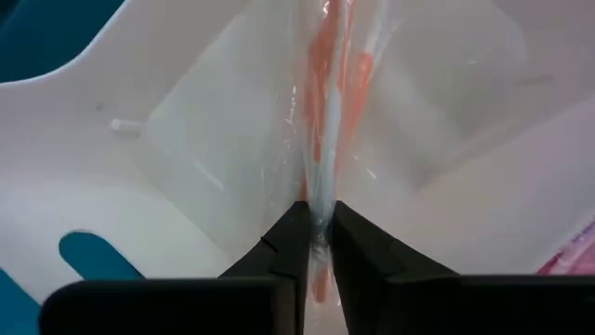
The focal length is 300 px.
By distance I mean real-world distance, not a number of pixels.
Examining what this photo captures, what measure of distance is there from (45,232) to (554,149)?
261mm

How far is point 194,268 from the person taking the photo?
0.514 ft

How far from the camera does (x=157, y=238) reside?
0.158 meters

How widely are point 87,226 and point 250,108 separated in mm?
108

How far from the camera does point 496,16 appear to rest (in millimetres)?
136

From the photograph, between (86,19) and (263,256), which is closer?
(263,256)

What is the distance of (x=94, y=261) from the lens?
0.162m

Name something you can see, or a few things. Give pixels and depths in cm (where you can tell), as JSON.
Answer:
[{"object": "white bin", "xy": [186, 140], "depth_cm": 15.6}, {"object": "clear wrapper", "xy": [327, 111]}]

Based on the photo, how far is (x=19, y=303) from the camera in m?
0.170

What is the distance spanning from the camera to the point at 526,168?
14.1cm

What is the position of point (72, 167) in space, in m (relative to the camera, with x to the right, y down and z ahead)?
(-0.119, 0.001, 0.160)

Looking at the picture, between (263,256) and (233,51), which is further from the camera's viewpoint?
(233,51)

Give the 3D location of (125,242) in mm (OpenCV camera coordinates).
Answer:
(-91, 40, 160)

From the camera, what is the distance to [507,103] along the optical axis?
0.451 feet

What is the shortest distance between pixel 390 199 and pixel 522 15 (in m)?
0.101

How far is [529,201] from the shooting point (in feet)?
0.464

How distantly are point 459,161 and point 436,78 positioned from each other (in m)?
0.040
